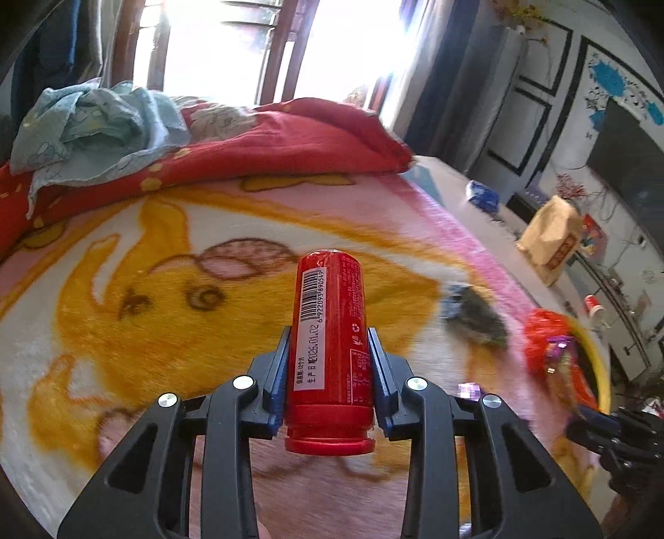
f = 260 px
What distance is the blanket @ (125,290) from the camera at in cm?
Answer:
14.3
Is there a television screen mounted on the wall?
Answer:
Yes, on the right.
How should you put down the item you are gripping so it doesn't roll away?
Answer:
Stand it upright on a firm, flat surface before slowly opening your jaws.
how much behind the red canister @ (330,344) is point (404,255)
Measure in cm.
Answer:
15.9
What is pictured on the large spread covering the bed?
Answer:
It shows a yellow cartoon animal with a pink inner ear.
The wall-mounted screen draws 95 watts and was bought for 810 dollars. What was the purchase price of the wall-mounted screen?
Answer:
810 dollars
